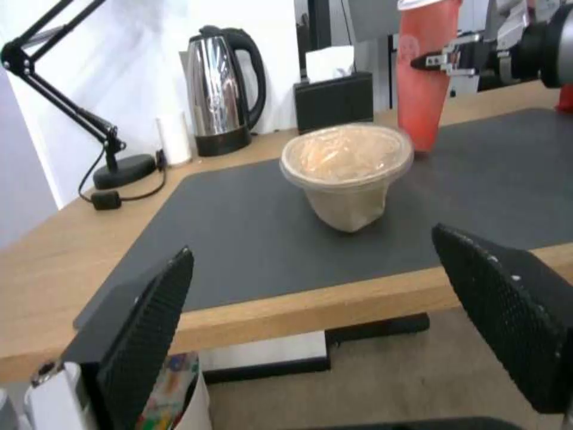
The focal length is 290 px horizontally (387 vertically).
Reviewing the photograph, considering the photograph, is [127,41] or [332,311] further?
[127,41]

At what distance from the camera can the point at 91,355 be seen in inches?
2.67

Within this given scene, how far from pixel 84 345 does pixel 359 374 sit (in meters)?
1.27

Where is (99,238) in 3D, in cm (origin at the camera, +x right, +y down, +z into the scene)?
(-29.7, 1.8, 45.9)

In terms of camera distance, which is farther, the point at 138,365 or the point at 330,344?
the point at 330,344

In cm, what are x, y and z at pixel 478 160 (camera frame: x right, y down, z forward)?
(29.6, -7.2, 44.2)

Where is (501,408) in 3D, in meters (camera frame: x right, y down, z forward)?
(0.765, 0.492, 1.027)

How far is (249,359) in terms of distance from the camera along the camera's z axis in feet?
4.20

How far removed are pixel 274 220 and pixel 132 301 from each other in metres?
0.32

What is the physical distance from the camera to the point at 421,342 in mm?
1292

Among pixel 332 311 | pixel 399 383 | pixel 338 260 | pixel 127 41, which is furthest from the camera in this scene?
pixel 399 383

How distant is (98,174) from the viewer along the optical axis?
685 mm

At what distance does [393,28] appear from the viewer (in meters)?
1.71

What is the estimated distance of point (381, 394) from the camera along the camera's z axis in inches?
44.52

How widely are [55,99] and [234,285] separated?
63.8 centimetres

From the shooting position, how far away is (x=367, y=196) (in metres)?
0.30

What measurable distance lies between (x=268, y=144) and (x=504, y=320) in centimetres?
69.8

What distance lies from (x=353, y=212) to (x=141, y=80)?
788 millimetres

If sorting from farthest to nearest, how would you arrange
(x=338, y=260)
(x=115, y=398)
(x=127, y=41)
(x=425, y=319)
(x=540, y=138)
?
1. (x=425, y=319)
2. (x=127, y=41)
3. (x=540, y=138)
4. (x=338, y=260)
5. (x=115, y=398)

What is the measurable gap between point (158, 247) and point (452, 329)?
135.6 centimetres

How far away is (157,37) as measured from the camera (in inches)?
31.73

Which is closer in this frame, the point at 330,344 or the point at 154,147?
the point at 154,147

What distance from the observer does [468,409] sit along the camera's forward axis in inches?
40.78
